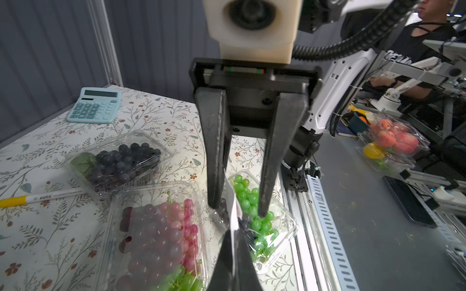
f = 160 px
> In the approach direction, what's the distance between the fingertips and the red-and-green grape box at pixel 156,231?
5 in
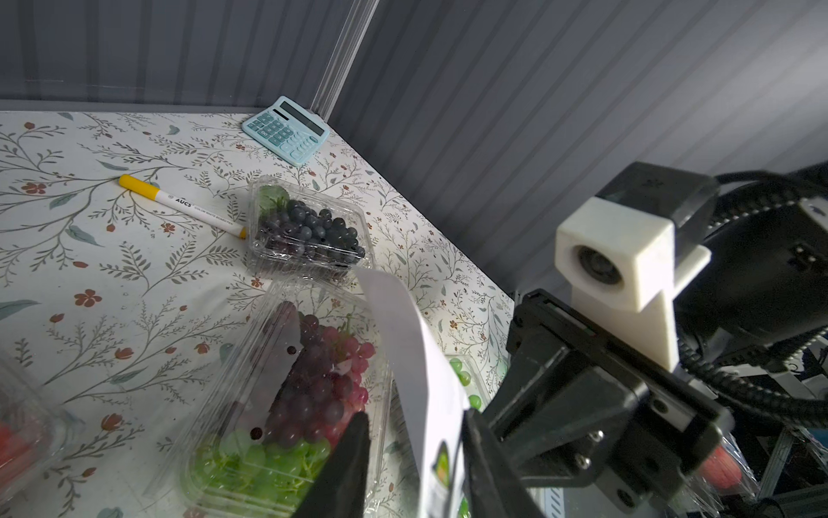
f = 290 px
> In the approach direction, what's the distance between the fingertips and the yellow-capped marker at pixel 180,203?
11 in
